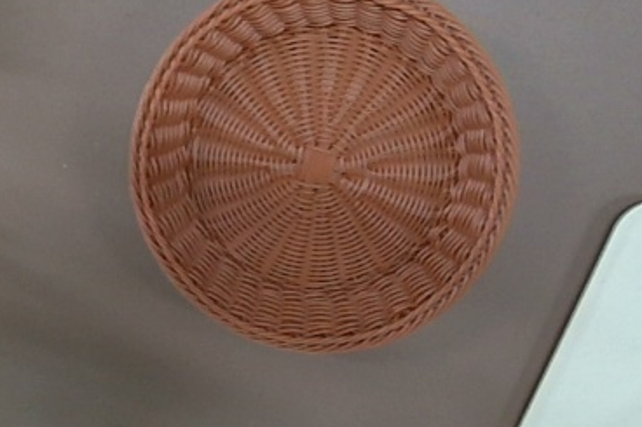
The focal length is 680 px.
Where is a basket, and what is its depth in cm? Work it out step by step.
Position in the image: (325, 171)
Edge pixels: (133, 160), (515, 160)
Size in pixels = 515 − 133 = 382 px
True size ≈ 28.7 cm
Distance from the camera = focal length × true size / size in pixels = 680 × 28.7 / 382 = 51.1 cm
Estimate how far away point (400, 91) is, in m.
0.530
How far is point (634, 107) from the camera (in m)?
0.529
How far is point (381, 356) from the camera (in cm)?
61.2
